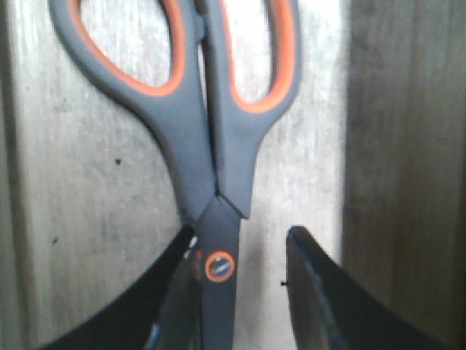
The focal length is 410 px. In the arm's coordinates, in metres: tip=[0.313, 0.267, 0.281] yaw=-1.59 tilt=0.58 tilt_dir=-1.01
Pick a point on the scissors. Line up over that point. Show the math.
Scissors: at (210, 162)
Where the gripper would land: (221, 235)
Offset right in the picture ≈ -0.003 m
Offset up in the picture ≈ 0.025 m
Picture right, in the arm's axes = (cos(yaw), sin(yaw)) = (cos(-1.59), sin(-1.59)) = (-0.019, -1.000)
Picture up, in the arm's axes = (-sin(yaw), cos(yaw)) = (1.000, -0.019)
Move = offset right * picture right + offset up * picture up = -0.003 * (-0.019, -1.000) + 0.025 * (1.000, -0.019) = (0.025, 0.003) m
Target = tip + move = (0.313, 0.267) + (0.025, 0.003) = (0.338, 0.270) m
Distance to move = sqrt(0.025^2 + 0.003^2) = 0.025 m
Lined up before moving (within 0.02 m)? 0.025 >= 0.02, so no
